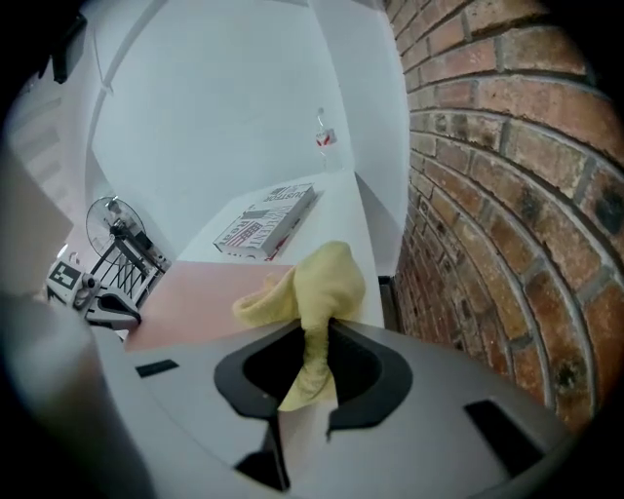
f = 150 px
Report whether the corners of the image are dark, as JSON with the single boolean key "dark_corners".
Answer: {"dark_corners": true}
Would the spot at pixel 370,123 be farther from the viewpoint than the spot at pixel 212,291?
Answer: Yes.
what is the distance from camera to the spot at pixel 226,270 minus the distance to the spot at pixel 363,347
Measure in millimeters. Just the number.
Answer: 116
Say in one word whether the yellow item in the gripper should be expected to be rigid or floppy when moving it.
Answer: Floppy
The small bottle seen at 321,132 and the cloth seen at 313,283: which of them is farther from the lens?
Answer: small bottle
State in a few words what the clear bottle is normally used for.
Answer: Holding liquid
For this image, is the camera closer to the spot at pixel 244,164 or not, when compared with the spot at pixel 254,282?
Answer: No.
